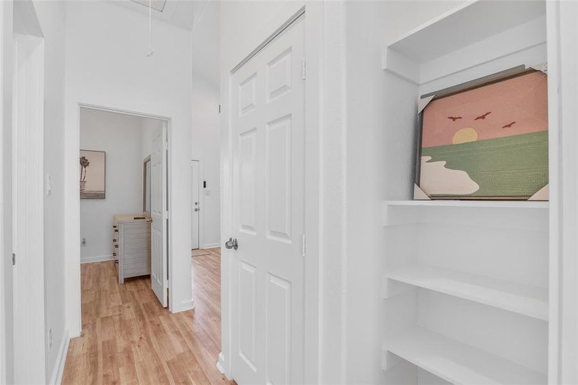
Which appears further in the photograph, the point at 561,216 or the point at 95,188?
the point at 95,188

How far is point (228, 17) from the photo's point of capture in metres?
1.91

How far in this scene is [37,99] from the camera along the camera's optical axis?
155cm

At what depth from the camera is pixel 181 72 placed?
3014 mm

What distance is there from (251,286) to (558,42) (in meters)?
1.54

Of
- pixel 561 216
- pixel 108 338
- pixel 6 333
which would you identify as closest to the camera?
pixel 561 216

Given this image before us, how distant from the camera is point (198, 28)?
3.69 meters

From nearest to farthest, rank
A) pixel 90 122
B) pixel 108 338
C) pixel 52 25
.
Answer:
pixel 52 25, pixel 108 338, pixel 90 122

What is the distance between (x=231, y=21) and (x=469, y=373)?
7.12ft

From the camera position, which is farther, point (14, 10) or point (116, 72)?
point (116, 72)

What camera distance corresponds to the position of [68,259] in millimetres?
2479

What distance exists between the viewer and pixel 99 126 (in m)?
4.95

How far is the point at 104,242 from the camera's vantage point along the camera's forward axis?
500 centimetres

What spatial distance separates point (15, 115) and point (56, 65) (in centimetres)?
86

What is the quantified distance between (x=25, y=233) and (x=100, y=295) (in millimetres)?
2254

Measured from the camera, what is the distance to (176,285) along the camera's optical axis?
296 cm

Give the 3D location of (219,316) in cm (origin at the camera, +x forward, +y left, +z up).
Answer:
(284, 68, -122)

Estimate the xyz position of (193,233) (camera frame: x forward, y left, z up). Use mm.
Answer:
(5945, 1981, -858)

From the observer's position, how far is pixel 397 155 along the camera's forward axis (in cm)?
120

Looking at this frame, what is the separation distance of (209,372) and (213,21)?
143 inches

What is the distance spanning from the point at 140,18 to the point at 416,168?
9.94 feet

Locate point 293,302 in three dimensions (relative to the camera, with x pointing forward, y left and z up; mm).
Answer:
(1302, -20, -499)

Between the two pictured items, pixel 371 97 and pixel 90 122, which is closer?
pixel 371 97
